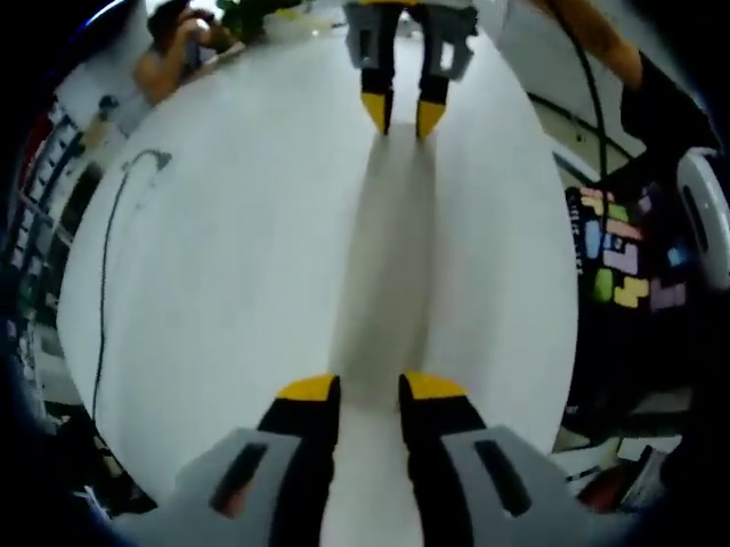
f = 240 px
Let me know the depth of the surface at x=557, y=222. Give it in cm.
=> 18.3 cm
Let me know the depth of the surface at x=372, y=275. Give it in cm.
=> 14.5 cm
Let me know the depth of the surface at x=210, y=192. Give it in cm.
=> 22.5 cm
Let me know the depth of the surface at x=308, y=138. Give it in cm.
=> 23.8 cm
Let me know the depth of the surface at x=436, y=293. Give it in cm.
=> 17.0 cm
